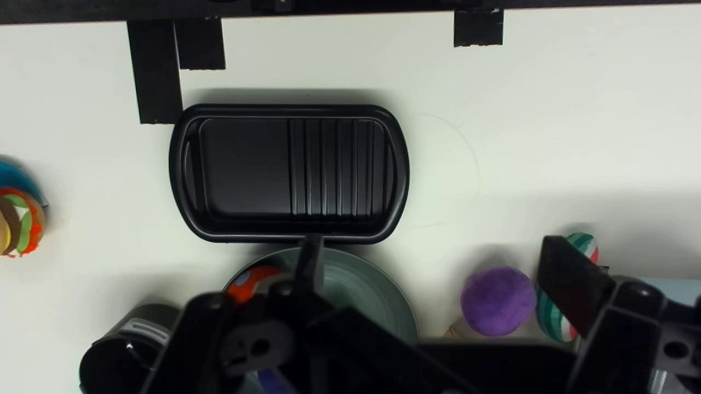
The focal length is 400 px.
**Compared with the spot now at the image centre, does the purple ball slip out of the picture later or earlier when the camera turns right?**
later

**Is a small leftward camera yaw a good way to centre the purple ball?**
no

